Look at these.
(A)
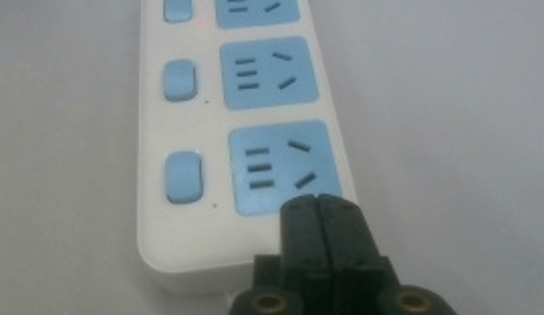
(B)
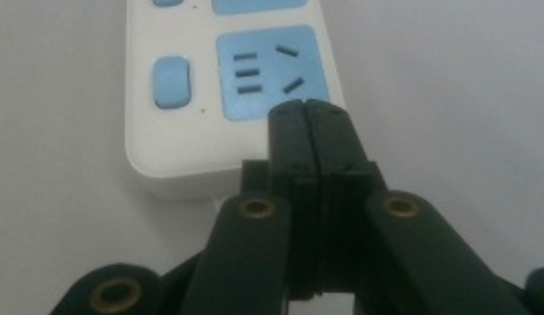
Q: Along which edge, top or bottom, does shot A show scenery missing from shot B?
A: Top.
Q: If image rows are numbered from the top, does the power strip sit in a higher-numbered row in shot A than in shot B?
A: Yes.
